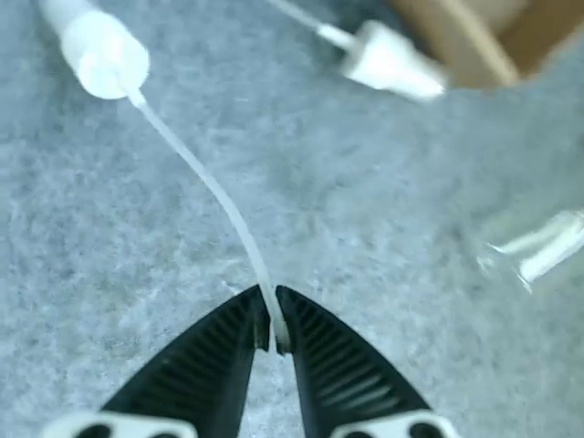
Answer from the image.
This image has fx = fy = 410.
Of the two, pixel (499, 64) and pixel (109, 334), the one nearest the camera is pixel (499, 64).
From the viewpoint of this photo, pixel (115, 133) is seventeen centimetres away.
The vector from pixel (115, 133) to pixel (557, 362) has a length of twenty-eight centimetres.
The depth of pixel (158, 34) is sixteen centimetres.
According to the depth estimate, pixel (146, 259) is nineteen centimetres from the camera.
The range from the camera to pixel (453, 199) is twenty-one centimetres.
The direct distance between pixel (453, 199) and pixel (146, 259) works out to fifteen centimetres.
